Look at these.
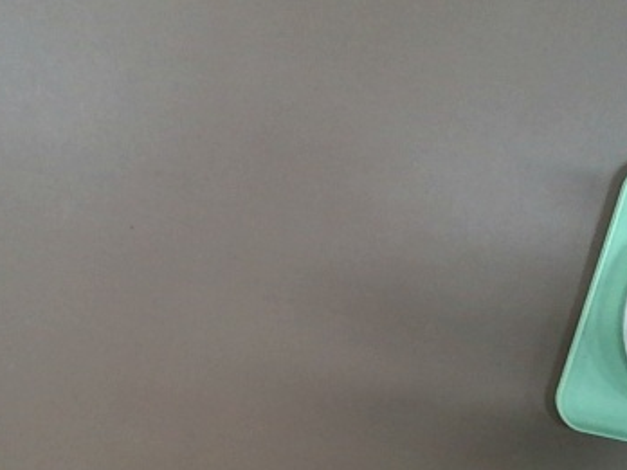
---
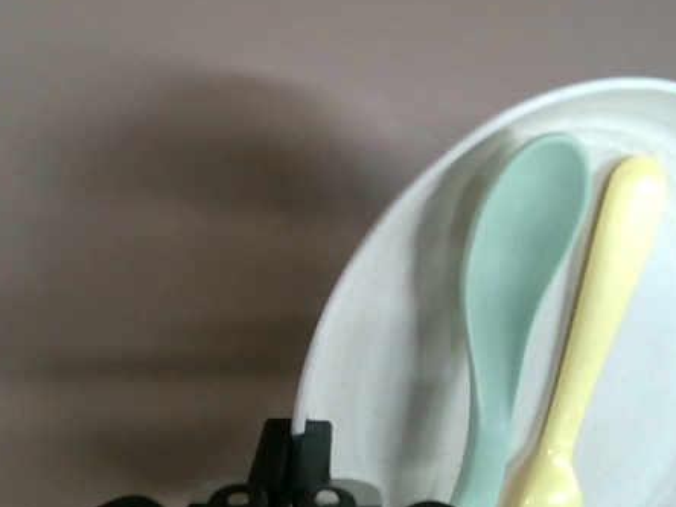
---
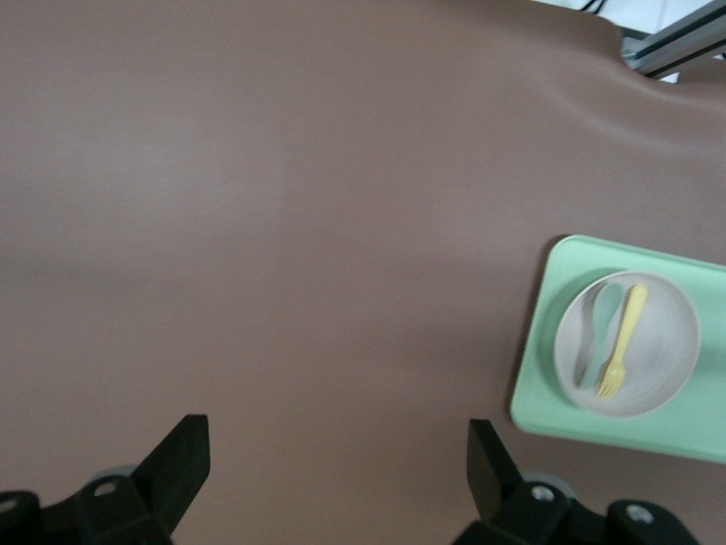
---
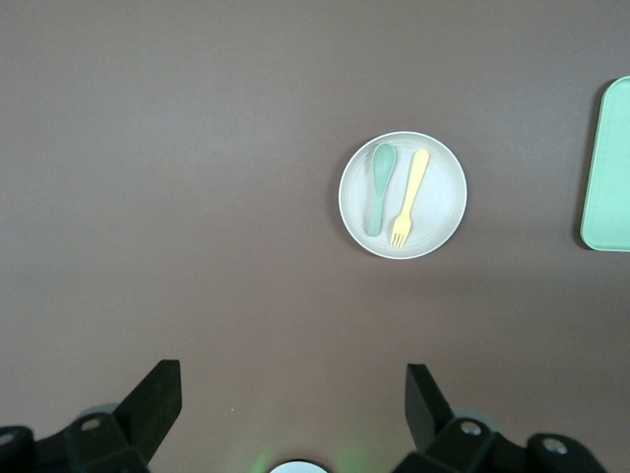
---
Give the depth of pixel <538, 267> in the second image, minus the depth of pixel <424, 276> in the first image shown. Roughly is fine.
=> -49cm.
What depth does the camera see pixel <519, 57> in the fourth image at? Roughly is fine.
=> 58cm.
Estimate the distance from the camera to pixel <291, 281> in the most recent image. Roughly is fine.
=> 65cm.
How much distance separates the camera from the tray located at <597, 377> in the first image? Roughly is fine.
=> 69cm.
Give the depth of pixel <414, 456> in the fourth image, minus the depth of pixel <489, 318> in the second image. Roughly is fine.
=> -8cm.
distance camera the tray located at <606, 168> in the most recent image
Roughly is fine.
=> 59cm.
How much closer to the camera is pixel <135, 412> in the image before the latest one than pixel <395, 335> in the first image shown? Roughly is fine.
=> 11cm.
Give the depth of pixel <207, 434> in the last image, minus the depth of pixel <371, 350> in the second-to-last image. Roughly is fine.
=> 15cm.
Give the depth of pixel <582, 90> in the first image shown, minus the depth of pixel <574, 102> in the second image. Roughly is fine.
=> 52cm.
